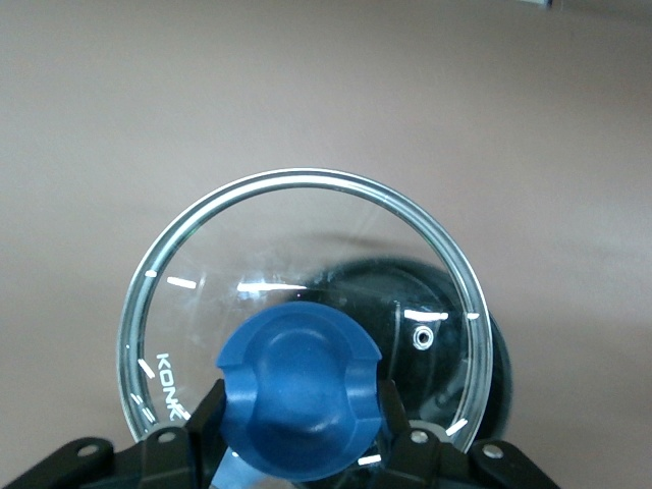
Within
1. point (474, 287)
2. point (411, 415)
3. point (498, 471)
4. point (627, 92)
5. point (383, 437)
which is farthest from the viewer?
point (627, 92)

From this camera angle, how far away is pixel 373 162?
331 millimetres

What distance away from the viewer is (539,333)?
1.089 feet

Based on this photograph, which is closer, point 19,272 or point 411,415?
point 411,415

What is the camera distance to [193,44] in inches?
13.04

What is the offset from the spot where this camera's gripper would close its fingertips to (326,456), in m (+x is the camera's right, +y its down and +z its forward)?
(0.009, 0.007, -0.033)

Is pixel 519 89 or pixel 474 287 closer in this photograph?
pixel 474 287

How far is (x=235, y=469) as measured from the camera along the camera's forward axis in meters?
0.202

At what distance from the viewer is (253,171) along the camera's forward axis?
1.091ft

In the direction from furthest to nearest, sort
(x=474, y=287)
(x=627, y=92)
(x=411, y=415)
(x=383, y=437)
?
1. (x=627, y=92)
2. (x=411, y=415)
3. (x=474, y=287)
4. (x=383, y=437)

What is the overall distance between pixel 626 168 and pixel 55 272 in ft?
1.613

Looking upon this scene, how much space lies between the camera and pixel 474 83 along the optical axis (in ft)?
1.082

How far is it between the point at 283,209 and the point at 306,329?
19.3 centimetres

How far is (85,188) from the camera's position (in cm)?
33.4

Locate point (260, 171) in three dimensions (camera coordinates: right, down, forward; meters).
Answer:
(-0.058, -0.065, 0.332)

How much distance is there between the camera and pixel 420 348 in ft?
0.758

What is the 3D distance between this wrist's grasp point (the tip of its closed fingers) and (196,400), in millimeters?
105

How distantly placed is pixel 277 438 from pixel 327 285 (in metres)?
0.127

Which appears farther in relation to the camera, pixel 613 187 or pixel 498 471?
pixel 613 187

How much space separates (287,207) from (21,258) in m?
0.233

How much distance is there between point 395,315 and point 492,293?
13.5cm

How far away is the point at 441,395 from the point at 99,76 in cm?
36.2

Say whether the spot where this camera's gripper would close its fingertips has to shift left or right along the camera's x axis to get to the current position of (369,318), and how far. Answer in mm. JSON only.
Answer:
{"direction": "right", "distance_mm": 35}

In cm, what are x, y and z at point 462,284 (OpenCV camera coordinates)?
(6.5, 1.8, 19.3)

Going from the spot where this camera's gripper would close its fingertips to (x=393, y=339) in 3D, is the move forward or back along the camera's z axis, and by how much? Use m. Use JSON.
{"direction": "forward", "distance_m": 0.070}

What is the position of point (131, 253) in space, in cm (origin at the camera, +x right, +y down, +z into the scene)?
(-16.8, 0.4, 33.4)

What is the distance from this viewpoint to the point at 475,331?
195mm
